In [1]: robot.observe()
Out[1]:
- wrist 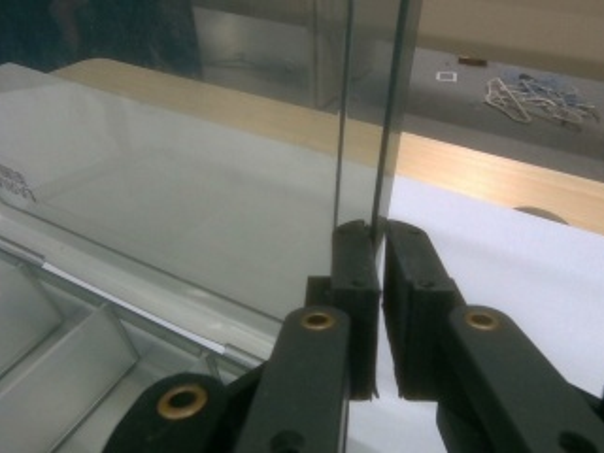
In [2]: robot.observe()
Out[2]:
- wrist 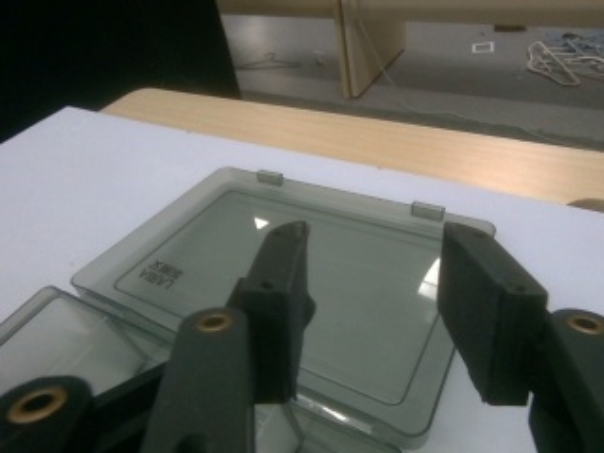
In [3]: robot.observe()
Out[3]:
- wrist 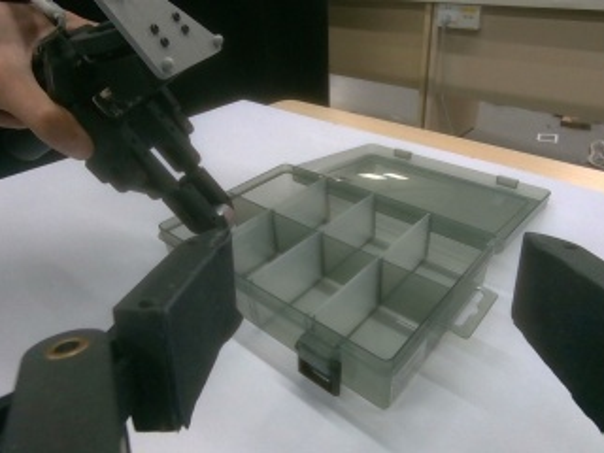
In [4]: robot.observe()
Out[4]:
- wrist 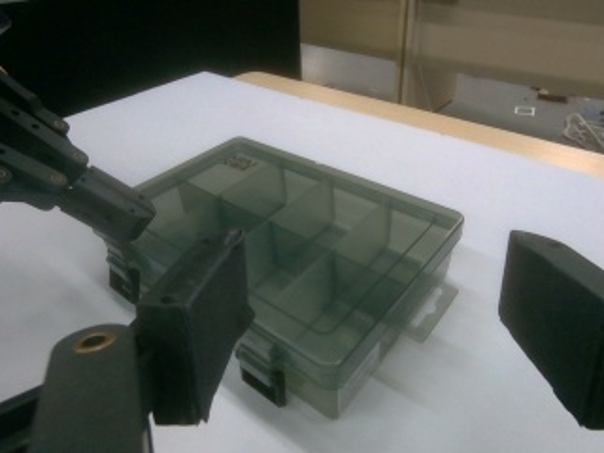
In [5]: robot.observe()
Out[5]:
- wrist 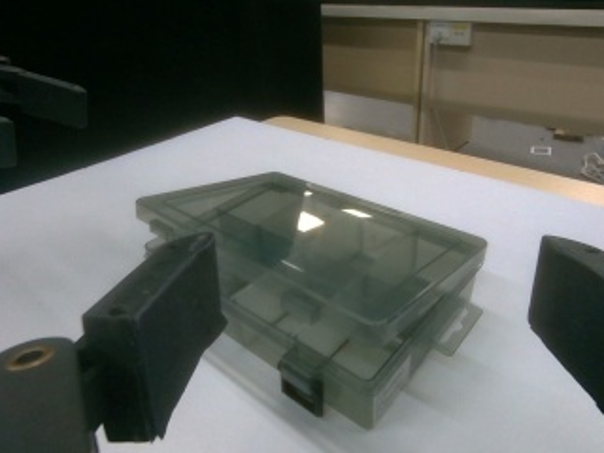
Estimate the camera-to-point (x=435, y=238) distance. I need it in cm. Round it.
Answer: 27cm, roughly.
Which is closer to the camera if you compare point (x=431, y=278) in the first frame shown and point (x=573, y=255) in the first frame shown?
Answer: Going with point (x=431, y=278) in the first frame shown.
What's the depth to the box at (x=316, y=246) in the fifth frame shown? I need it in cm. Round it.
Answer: I'd say 29cm.
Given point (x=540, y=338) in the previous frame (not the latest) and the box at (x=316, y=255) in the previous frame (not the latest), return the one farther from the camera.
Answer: Probably the box at (x=316, y=255) in the previous frame (not the latest).
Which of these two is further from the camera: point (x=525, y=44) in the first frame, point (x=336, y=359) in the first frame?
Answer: I think point (x=525, y=44) in the first frame.
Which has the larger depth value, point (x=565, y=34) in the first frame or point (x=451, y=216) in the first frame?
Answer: It would be point (x=565, y=34) in the first frame.
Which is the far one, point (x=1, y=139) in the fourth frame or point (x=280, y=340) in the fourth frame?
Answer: I think point (x=1, y=139) in the fourth frame.
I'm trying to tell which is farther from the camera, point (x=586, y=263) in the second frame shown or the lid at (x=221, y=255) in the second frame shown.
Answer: Looks like the lid at (x=221, y=255) in the second frame shown.
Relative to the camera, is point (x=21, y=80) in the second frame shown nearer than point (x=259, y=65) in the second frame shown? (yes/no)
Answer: Yes.
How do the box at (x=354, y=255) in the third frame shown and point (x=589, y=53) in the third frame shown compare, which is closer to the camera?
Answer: Closer: the box at (x=354, y=255) in the third frame shown
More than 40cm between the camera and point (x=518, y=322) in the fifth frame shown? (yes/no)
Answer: No.
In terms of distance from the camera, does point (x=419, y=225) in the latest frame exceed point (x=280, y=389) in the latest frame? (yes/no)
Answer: Yes.
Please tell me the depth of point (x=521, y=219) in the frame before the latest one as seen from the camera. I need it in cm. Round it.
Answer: 30cm from the camera.
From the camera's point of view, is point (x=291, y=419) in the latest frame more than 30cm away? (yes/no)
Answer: No.
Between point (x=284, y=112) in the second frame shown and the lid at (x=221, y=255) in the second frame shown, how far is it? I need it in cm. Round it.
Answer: Somewhere around 22cm.
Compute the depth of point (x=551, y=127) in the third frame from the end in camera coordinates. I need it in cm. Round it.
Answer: It's about 216cm away.
